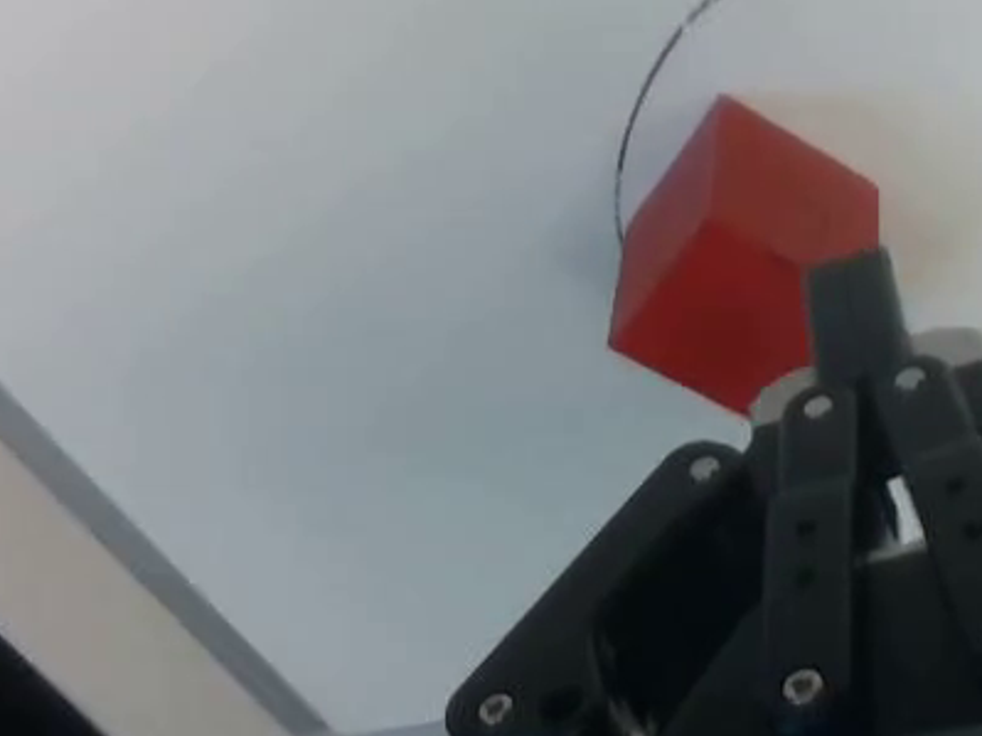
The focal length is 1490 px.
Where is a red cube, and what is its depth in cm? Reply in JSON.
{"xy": [749, 208], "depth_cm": 34.6}
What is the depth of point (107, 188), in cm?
40.9
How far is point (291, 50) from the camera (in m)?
0.37
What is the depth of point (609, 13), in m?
0.35
